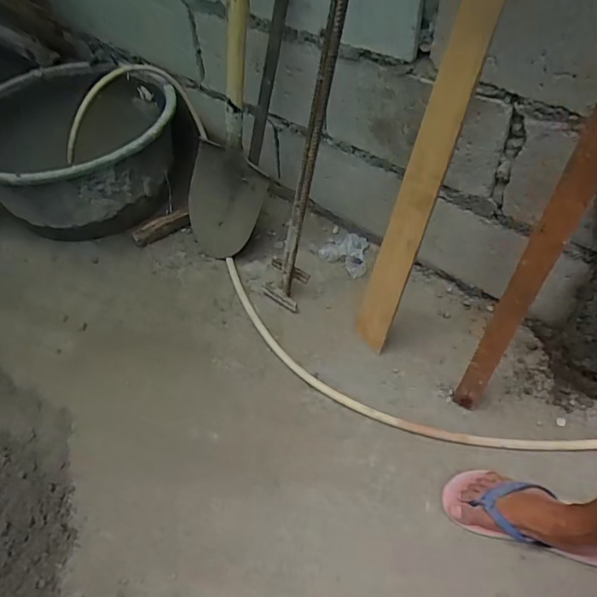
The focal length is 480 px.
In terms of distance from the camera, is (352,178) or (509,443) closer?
(509,443)

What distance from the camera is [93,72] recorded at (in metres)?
1.927

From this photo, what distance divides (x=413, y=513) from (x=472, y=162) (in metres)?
0.666

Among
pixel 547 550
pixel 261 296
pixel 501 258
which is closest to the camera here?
pixel 547 550

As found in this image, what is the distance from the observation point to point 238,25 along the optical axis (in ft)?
3.600

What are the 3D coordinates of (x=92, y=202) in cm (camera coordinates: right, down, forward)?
(-59.2, -27.6, 138.7)

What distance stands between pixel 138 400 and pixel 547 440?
0.815 metres

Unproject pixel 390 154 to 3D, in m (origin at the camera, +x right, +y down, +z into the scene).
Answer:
(0.213, -0.334, 1.120)

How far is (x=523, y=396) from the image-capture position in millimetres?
976

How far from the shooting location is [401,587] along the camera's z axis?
0.772 m

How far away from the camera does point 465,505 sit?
32.35 inches

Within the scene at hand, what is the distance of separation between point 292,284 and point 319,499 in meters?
0.537

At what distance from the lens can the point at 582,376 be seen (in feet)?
3.126

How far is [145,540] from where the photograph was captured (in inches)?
33.29

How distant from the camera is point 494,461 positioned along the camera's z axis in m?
0.890

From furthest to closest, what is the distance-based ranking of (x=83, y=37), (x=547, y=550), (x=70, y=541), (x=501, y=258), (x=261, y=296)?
(x=83, y=37) > (x=261, y=296) > (x=501, y=258) > (x=70, y=541) > (x=547, y=550)

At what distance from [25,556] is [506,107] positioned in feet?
3.698

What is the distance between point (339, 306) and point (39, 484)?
726 mm

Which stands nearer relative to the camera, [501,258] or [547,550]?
[547,550]

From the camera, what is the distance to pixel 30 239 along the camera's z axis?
1452 mm

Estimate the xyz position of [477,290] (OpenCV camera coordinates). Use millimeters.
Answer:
(423, -19, 1142)

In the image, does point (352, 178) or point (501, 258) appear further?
point (352, 178)

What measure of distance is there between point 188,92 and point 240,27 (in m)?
0.611
